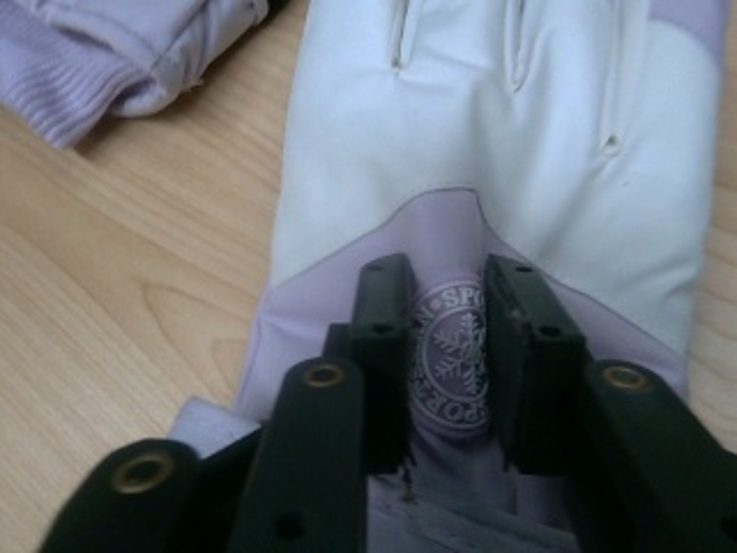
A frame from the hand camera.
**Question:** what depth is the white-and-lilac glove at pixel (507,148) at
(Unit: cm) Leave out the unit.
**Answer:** 11

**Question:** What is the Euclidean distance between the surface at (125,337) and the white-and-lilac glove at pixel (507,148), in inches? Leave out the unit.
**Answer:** 4

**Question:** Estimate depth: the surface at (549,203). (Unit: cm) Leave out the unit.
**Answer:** 11

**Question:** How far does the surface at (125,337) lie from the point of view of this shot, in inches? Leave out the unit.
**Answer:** 6

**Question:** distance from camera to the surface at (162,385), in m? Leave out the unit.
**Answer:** 0.13

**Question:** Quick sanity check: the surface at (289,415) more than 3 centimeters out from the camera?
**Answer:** yes

